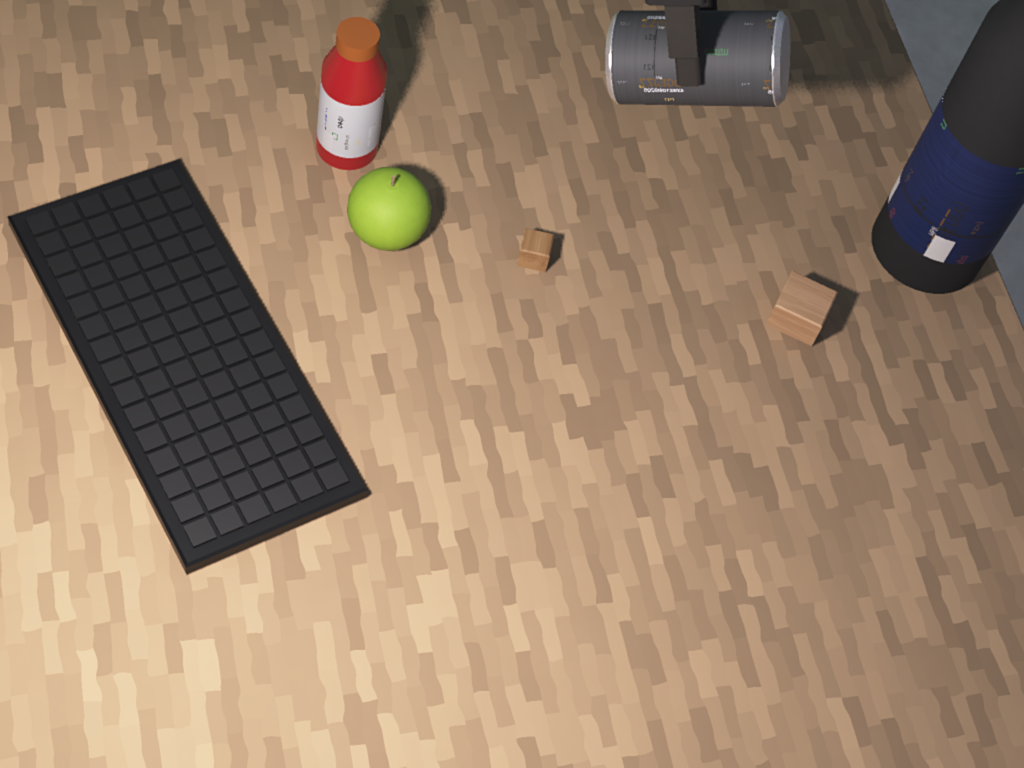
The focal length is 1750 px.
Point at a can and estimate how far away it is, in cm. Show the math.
Position in the image: (726, 53)
Endpoints: (605, 56), (789, 59)
Apparent size = sqrt((789 - 605)**2 + (59 - 56)**2) = 184 px
True size ~ 12.7 cm
Depth = focal length * true size / apparent size = 1750 * 12.7 / 184 = 120.8 cm
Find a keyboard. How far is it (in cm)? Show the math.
Position in the image: (186, 364)
Endpoints: (98, 401), (267, 315)
Apparent size = sqrt((267 - 98)**2 + (401 - 315)**2) = 190 px
True size ~ 13.1 cm
Depth = focal length * true size / apparent size = 1750 * 13.1 / 190 = 120.7 cm
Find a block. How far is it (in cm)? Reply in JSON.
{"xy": [535, 250], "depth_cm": 127.2}
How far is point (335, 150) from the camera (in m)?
1.294
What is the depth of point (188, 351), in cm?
119.2
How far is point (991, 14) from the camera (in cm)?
115.6
